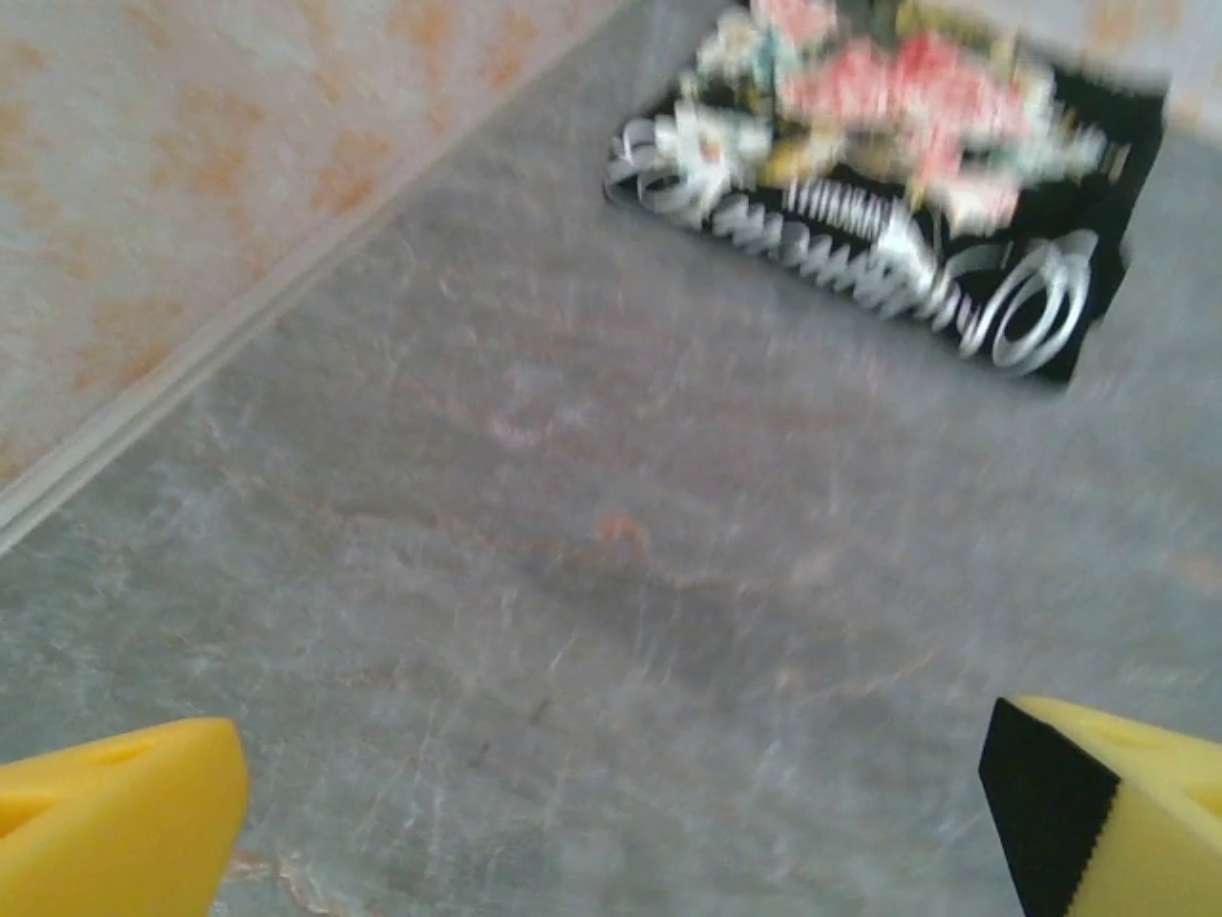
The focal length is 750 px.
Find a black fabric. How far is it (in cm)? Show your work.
Location: (948, 176)
Edge pixels: (675, 84), (1123, 243)
Span in the image = √((1123 - 675)² + (243 - 84)²) = 475 px
Physical span ≈ 21.9 cm
Distance = focal length · physical span / span in the image = 750 · 21.9 / 475 = 34.6 cm
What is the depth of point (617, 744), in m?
0.249
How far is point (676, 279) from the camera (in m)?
0.349
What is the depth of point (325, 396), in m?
0.301
